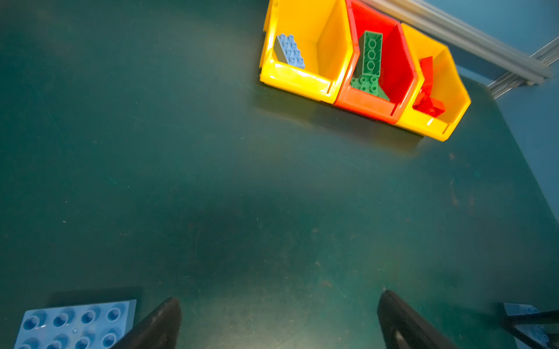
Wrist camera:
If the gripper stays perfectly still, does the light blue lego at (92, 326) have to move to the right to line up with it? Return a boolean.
true
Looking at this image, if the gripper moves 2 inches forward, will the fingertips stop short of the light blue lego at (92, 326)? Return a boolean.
false
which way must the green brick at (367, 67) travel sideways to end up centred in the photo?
left
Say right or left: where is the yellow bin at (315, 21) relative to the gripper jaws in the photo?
right
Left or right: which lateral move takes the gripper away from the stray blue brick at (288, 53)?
left
